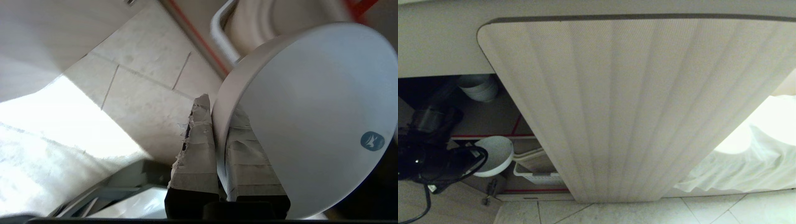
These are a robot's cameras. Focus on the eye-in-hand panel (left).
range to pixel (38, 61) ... 39.8 centimeters
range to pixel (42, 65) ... 42.9 centimeters
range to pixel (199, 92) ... 67.2 centimeters
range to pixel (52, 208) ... 74.0 centimeters
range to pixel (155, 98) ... 66.3 centimeters
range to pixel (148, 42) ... 60.9 centimeters
